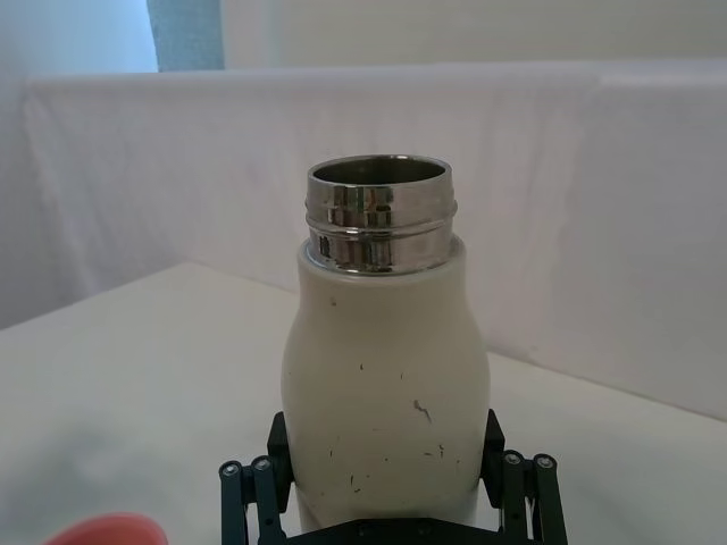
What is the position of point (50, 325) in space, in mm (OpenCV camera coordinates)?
(-423, 61, 592)

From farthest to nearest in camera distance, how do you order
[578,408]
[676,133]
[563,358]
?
[563,358] > [578,408] > [676,133]

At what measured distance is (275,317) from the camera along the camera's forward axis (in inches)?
23.73

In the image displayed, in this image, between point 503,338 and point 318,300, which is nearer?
point 318,300

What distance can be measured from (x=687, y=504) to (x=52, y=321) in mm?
722

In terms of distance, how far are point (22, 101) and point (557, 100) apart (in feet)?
3.156

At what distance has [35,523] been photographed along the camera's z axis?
0.315 meters

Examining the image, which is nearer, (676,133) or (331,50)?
(676,133)

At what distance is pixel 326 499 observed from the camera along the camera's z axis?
5.50 inches

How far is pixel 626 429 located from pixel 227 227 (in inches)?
22.31

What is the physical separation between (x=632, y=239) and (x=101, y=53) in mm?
1051

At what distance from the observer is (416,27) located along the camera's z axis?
0.509m

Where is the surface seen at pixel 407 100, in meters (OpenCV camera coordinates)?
(0.041, -0.183, 0.455)

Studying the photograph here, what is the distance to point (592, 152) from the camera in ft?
1.247

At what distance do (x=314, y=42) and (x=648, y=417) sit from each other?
1.909 feet

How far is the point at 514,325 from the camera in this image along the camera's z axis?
1.571 feet

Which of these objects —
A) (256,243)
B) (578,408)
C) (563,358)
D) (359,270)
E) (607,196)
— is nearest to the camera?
(359,270)

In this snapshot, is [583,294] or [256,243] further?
[256,243]

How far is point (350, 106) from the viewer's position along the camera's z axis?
493mm

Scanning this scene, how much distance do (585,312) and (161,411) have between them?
0.420 m

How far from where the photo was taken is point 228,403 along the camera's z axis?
1.436ft

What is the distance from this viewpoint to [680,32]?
38.1cm

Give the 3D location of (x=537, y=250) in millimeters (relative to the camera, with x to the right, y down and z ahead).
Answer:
(166, -29, 434)
